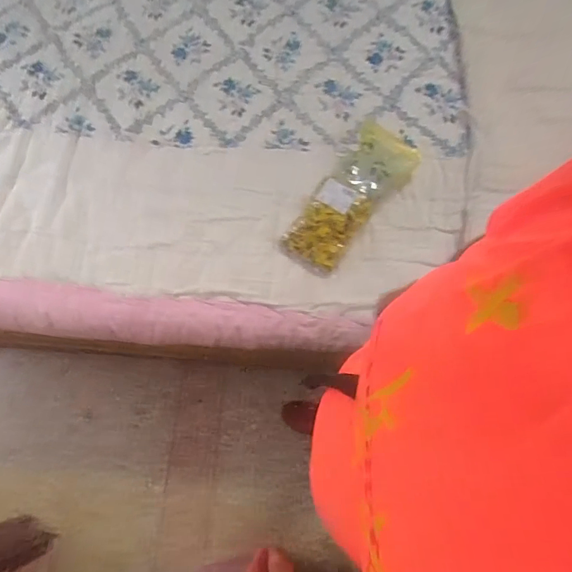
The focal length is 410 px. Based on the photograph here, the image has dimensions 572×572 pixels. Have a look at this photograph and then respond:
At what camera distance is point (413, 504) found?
0.250m

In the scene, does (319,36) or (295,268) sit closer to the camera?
(295,268)

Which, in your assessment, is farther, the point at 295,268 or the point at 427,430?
the point at 295,268

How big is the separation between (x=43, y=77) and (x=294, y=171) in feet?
2.469

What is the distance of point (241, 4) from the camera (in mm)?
1204

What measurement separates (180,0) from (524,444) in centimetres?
144.4

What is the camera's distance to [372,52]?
1135 mm

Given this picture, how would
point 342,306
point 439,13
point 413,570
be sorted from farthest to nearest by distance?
point 439,13
point 342,306
point 413,570

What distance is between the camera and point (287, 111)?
3.572ft

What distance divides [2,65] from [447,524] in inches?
57.13

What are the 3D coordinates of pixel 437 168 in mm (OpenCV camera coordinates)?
(376, -290, 1007)

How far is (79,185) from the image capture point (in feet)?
3.267

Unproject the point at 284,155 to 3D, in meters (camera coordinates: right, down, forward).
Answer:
(-0.004, -0.336, 1.048)

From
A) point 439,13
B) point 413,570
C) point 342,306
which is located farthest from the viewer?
point 439,13

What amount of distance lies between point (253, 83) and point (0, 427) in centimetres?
129.5

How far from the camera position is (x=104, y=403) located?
1.297 meters

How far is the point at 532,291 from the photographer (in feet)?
0.753

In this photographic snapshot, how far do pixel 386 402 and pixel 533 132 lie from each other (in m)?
1.026

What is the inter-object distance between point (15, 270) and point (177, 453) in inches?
27.82

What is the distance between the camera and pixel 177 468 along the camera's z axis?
1243 mm

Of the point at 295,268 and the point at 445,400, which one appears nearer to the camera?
the point at 445,400

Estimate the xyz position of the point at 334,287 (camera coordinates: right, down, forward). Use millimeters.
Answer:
(109, 3, 914)

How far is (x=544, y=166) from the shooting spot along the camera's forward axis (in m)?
0.965
